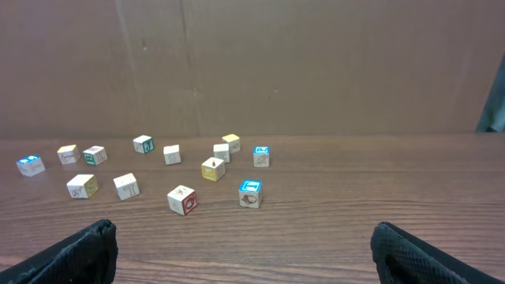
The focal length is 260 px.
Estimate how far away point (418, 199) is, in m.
0.39
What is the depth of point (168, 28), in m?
0.55
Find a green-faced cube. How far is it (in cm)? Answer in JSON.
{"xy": [95, 155], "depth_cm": 53.4}
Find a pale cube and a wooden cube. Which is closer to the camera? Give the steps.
Pale cube: pixel (125, 182), depth ≈ 42.4 cm
Wooden cube: pixel (181, 197), depth ≈ 37.7 cm
Compare the depths: 37.7 < 42.4
Answer: wooden cube
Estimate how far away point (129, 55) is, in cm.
58.7
